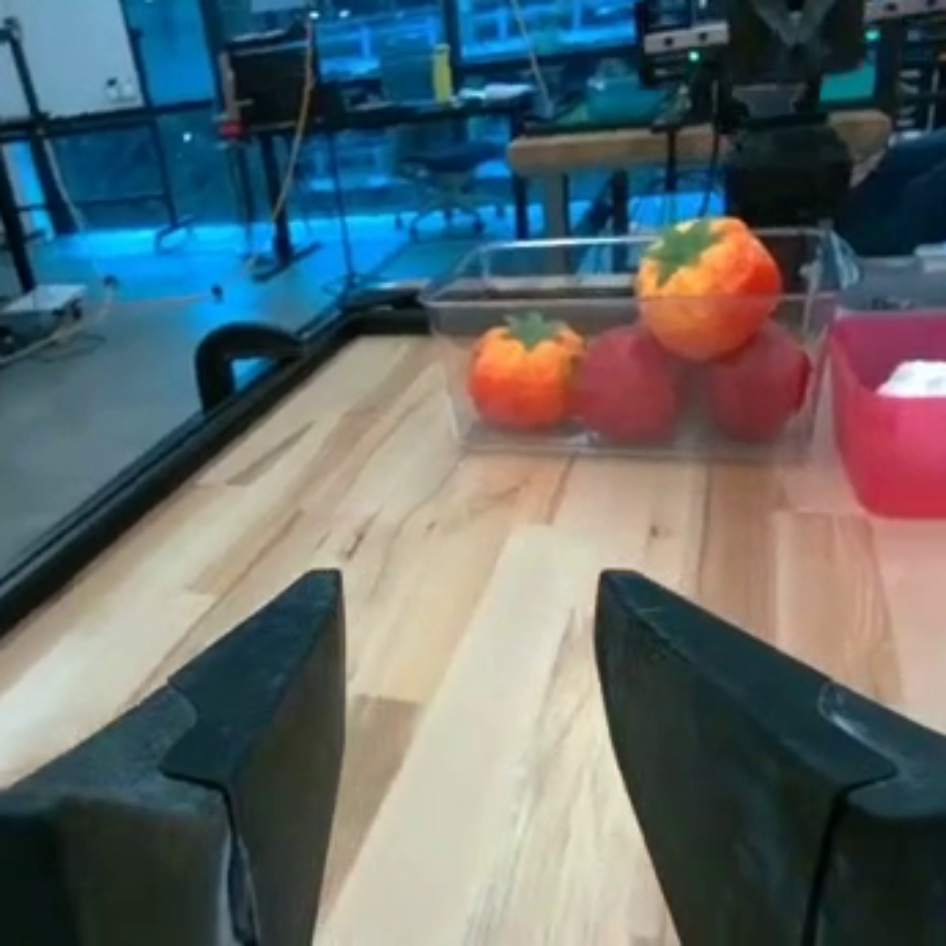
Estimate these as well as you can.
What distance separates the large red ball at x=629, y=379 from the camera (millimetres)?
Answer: Depth: 509 millimetres.
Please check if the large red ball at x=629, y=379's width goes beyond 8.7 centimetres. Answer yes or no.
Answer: no
